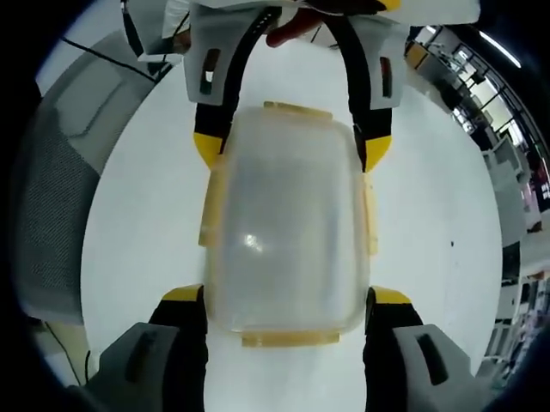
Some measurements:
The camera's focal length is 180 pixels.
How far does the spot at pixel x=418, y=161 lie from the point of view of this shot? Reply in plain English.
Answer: The range from the camera to the spot at pixel x=418, y=161 is 25.7 cm.
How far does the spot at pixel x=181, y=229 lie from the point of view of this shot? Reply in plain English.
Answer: The range from the camera to the spot at pixel x=181, y=229 is 16.6 cm.
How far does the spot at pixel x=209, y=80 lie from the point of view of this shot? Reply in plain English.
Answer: The range from the camera to the spot at pixel x=209, y=80 is 7.5 cm.
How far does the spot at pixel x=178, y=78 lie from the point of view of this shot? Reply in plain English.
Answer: The range from the camera to the spot at pixel x=178, y=78 is 23.1 cm.
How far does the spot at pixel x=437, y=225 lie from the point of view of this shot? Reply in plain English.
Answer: The range from the camera to the spot at pixel x=437, y=225 is 22.5 cm.
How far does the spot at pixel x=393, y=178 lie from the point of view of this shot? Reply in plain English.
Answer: The range from the camera to the spot at pixel x=393, y=178 is 23.0 cm.
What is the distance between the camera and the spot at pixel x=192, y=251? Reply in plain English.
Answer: Measured from the camera, the spot at pixel x=192, y=251 is 16.2 cm away.
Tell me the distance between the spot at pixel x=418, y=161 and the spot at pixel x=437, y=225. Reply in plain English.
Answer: Measured point to point, the spot at pixel x=418, y=161 and the spot at pixel x=437, y=225 are 12.0 cm apart.
